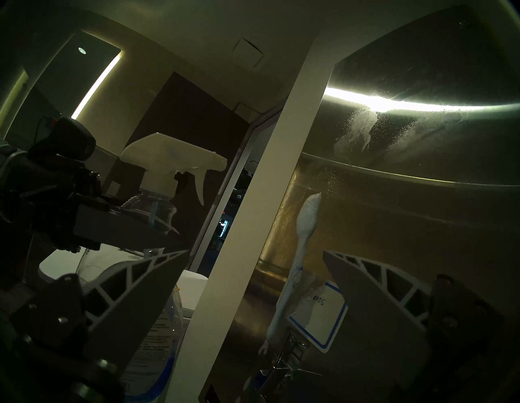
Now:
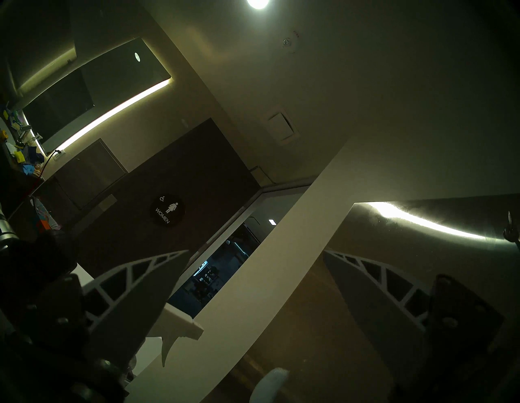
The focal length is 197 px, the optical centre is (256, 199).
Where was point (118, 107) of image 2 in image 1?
[83, 101]
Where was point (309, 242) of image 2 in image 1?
[307, 123]
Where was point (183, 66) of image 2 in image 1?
[128, 35]
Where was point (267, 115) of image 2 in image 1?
[229, 46]
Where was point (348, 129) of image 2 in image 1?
[316, 30]
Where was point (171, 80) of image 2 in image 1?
[121, 53]
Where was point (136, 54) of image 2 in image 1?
[80, 48]
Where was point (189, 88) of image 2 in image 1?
[142, 52]
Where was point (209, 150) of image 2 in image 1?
[186, 104]
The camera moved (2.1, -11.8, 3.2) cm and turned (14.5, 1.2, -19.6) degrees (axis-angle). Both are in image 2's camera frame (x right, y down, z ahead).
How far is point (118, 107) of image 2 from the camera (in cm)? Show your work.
Same point in image 1: (83, 101)
Lens distortion: too large to triangulate
Depth ~ 168.4 cm
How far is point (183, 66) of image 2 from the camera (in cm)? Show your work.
Same point in image 1: (128, 35)
Lens distortion: too large to triangulate
Depth ~ 200.2 cm
